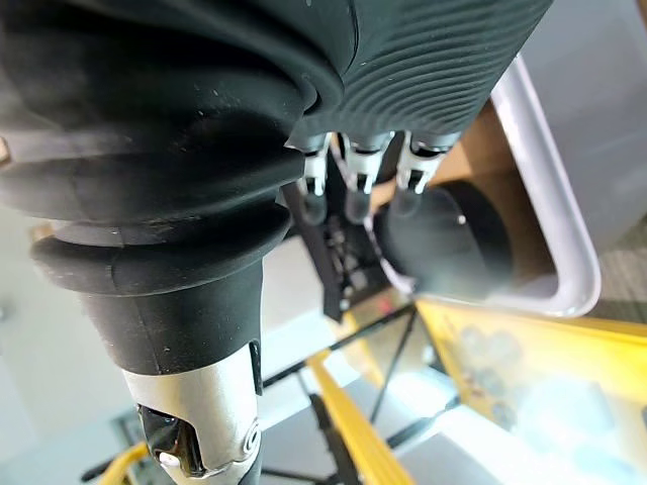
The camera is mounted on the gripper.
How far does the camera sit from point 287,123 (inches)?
~2.5 inches
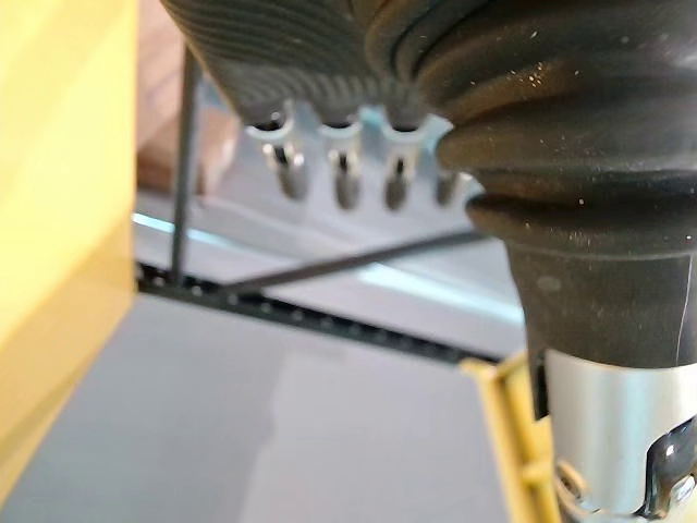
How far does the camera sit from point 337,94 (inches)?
~3.6 inches
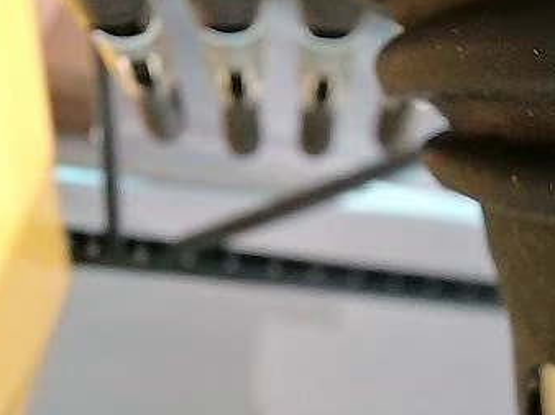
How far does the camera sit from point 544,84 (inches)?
~2.4 inches
